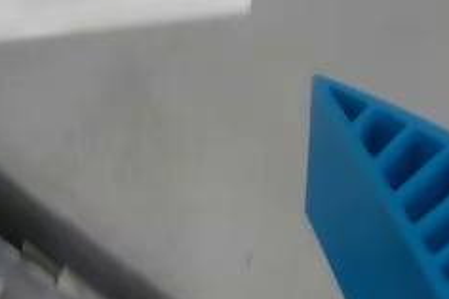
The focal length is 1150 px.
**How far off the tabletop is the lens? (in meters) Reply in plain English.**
The lens's height over the tabletop is 0.274 metres.

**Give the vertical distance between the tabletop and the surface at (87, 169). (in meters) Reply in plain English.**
Measured up from the tabletop, the surface at (87, 169) is at 0.000 metres.

